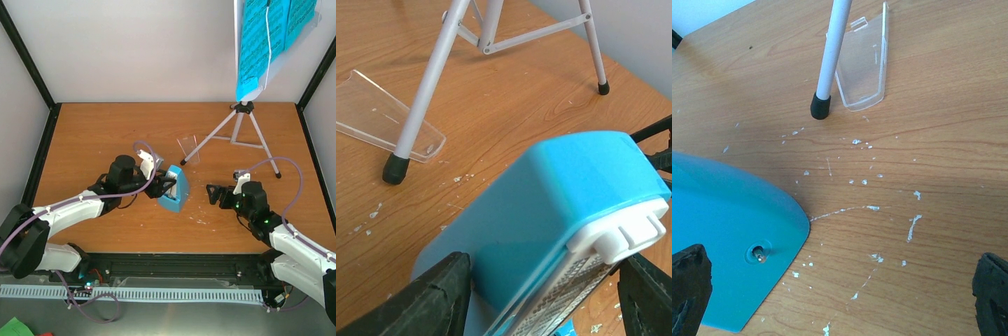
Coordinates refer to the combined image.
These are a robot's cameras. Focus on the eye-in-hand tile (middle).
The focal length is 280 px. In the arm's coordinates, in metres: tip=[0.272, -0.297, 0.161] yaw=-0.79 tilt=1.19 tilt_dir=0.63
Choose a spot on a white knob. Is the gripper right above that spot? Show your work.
White knob: at (635, 235)
Spot straight below the gripper: (543, 269)
Offset right in the picture ≈ 0.009 m
Offset up in the picture ≈ -0.005 m, ignoring height (the point only appears above the landing spot because of the viewpoint)
Picture right, in the arm's axes = (cos(yaw), sin(yaw)) = (cos(-0.79), sin(-0.79)) = (0.704, -0.710)
Picture up, in the arm's axes = (-sin(yaw), cos(yaw)) = (0.710, 0.704)
Move = offset right * picture right + offset up * picture up = 0.009 * (0.704, -0.710) + (-0.005) * (0.710, 0.704) = (0.003, -0.010) m
Goal = tip + move = (0.272, -0.297) + (0.003, -0.010) = (0.275, -0.307) m
Length of the move = sqrt(0.003^2 + (-0.010)^2) = 0.010 m
Lined up (within 0.02 m)? 0.010 < 0.02, so yes
